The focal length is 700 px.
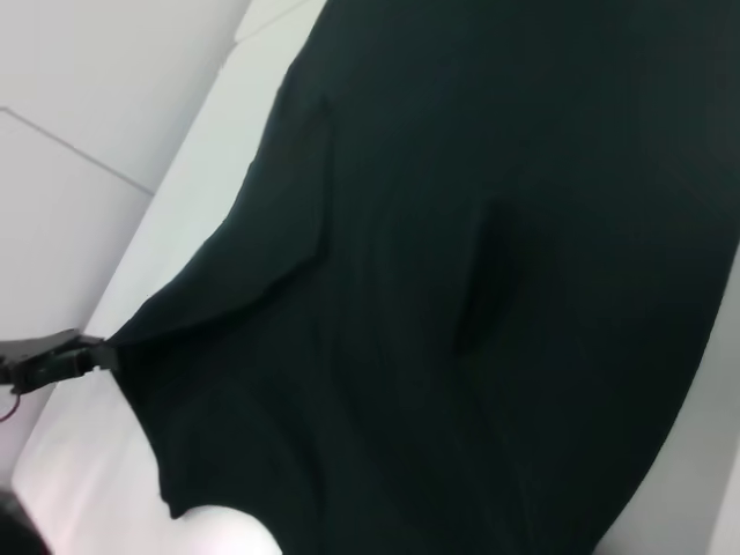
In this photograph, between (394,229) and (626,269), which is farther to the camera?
(394,229)

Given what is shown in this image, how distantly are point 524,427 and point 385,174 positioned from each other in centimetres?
21.5

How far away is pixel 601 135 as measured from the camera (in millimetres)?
318

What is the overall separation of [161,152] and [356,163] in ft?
1.816

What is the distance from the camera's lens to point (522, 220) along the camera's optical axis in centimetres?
32.8

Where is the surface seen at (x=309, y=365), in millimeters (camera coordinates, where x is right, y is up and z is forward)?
(-40, -51, 414)

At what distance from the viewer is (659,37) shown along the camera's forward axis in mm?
318

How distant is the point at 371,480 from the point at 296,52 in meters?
0.499

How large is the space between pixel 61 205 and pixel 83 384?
10.44 inches

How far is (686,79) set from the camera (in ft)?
0.975

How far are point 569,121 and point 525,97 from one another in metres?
0.041

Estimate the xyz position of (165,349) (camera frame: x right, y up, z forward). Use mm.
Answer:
(-169, -55, 563)

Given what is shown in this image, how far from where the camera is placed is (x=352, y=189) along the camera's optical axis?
0.466 m

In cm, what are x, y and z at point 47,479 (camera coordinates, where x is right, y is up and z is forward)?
(-31.9, -19.3, 68.7)

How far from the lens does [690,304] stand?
258mm

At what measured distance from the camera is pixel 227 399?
1.544 feet

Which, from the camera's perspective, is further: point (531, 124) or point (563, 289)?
point (531, 124)

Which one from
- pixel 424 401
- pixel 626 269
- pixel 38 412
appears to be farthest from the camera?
pixel 38 412

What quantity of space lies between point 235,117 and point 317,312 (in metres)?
0.401

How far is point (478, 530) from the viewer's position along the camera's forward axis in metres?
0.270

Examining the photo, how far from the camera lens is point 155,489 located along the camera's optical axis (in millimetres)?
494

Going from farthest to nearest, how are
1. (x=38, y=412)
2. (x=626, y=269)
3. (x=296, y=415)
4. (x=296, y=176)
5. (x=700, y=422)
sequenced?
(x=38, y=412) > (x=296, y=176) > (x=296, y=415) > (x=626, y=269) > (x=700, y=422)

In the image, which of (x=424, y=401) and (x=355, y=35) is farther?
(x=355, y=35)
